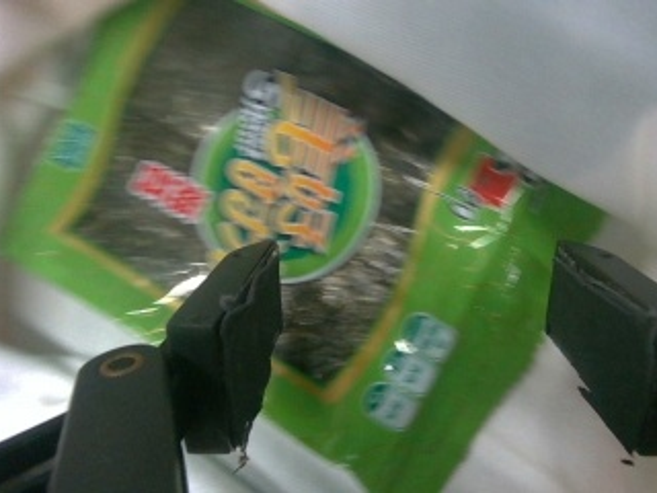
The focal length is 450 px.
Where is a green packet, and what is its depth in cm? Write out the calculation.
Position in the image: (237, 138)
Edges: (79, 92), (521, 373)
Apparent span = sqrt((521 - 79)^2 + (373 - 92)^2) = 524 px
Real span ≈ 14.5 cm
Depth = focal length * real span / apparent span = 450 * 14.5 / 524 = 12.5 cm
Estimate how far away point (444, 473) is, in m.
0.122
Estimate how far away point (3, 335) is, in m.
0.120
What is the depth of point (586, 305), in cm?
8.2
